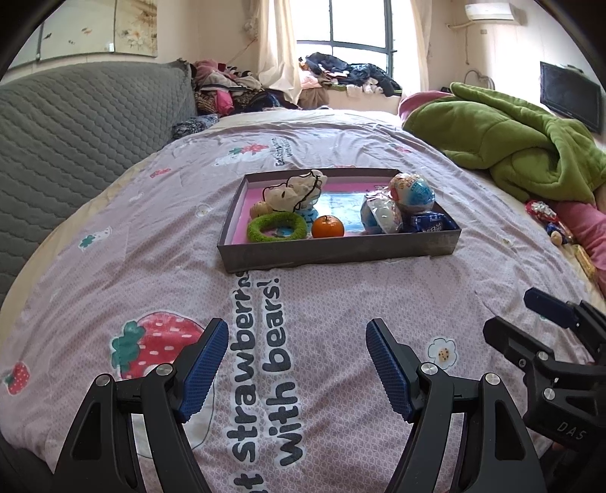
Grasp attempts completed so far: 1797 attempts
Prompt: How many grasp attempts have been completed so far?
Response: So far, 1797 grasp attempts have been completed.

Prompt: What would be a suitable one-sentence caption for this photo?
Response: A robot gripper reaches over a bed with a strawberry-print sheet and a shallow box of small items on it.

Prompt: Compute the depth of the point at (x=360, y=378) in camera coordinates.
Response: Looking through the camera, the point at (x=360, y=378) is about 0.157m away.

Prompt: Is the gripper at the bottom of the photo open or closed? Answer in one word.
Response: Open

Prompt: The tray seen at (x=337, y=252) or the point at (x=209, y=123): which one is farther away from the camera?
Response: Of the tray seen at (x=337, y=252) and the point at (x=209, y=123), the one with the larger depth is the point at (x=209, y=123).

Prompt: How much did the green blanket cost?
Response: The photo can't show what the green blanket cost, so I can't tell.

